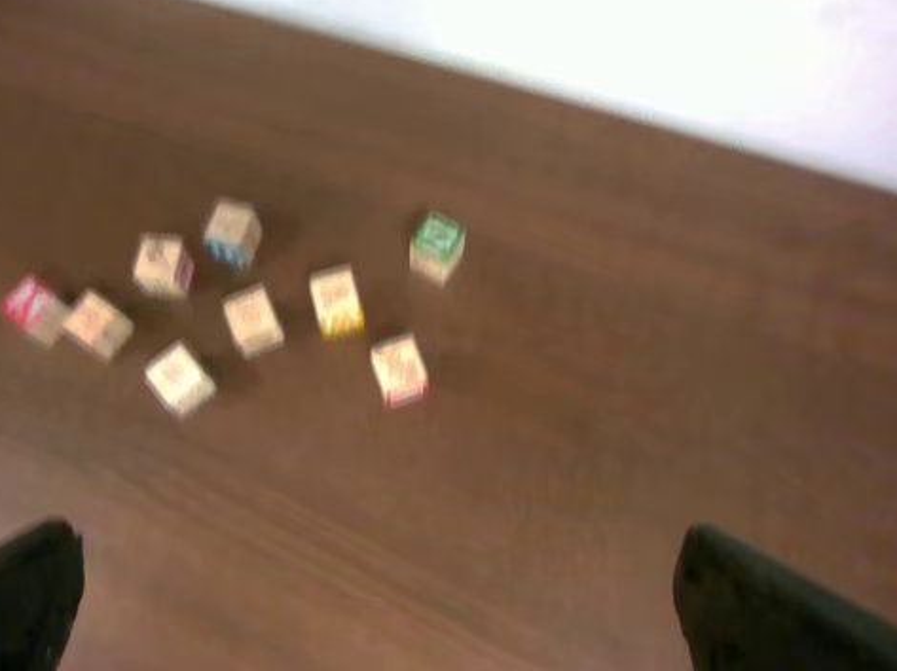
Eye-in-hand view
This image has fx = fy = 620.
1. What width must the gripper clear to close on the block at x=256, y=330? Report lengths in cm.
Roughly 3.2 cm.
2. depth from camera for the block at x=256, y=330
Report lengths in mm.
414 mm.
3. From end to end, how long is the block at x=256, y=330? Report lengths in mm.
It's 45 mm long.
